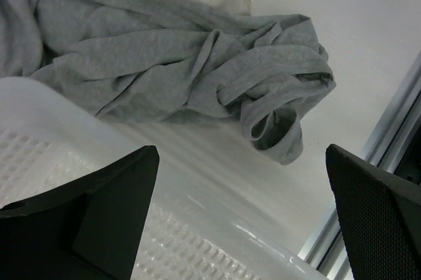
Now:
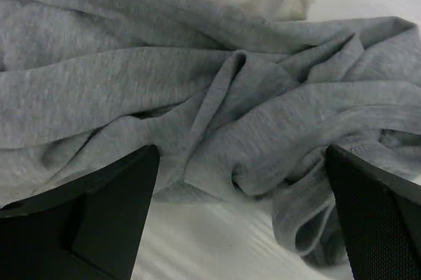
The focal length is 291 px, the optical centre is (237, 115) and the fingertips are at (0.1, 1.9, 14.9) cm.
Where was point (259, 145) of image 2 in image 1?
[230, 75]
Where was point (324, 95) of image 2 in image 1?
[263, 52]
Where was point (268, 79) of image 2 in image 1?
[232, 47]
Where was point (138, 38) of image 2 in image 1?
[159, 25]
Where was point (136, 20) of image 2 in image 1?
[158, 15]
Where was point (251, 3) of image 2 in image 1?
[221, 5]
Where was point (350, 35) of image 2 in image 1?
[274, 23]
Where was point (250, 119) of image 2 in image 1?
[224, 66]
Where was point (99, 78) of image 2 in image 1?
[143, 43]
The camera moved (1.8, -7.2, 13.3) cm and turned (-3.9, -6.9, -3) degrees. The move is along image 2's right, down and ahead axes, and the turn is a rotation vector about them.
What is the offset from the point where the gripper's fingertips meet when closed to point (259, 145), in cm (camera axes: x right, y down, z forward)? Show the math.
In image 1: (230, 75)
Lens distortion: small
Without the rotation = (230, 75) rotated by (3.9, 6.9, 3) degrees = (268, 55)
Parallax in y = 55 - 145 = -90 px
Pixels from centre = 55 - 115 = -60 px
Depth = (focal length * move down - pixels from centre * move ahead) / parallax = (291 * (-7.2) - (-60) * 13.3) / (-90) = (-2095.2 - (-798)) / (-90) = -1297.2 / (-90) = 14.4 cm
Right of the camera = (x - centre x) * depth / focal length = (259 - 237) * 14.4 / 291 = 1.1 cm
Down from the camera = (y - centre y) * depth / focal length = (145 - 115) * 14.4 / 291 = 1.5 cm
From the fingertips = (right, down, depth) - fingertips = (1.1, 1.5, 14.4) - (0.1, 1.9, 14.9) = (1.0, -0.4, -0.5) cm
Between the fingers? yes
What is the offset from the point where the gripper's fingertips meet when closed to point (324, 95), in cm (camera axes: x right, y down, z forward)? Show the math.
In image 1: (263, 52)
Lens distortion: small
Without the rotation = (263, 52) rotated by (3.9, 6.9, 3) degrees = (304, 32)
Parallax in y = 32 - 95 = -63 px
Pixels from centre = 32 - 115 = -83 px
Depth = (focal length * move down - pixels from centre * move ahead) / parallax = (291 * (-7.2) - (-83) * 13.3) / (-63) = (-2095.2 - (-1103.9)) / (-63) = -991.3 / (-63) = 15.7 cm
Right of the camera = (x - centre x) * depth / focal length = (324 - 237) * 15.7 / 291 = 4.7 cm
Down from the camera = (y - centre y) * depth / focal length = (95 - 115) * 15.7 / 291 = -1.1 cm
From the fingertips = (right, down, depth) - fingertips = (4.7, -1.1, 15.7) - (0.1, 1.9, 14.9) = (4.6, -3.0, 0.8) cm
Between the fingers? no
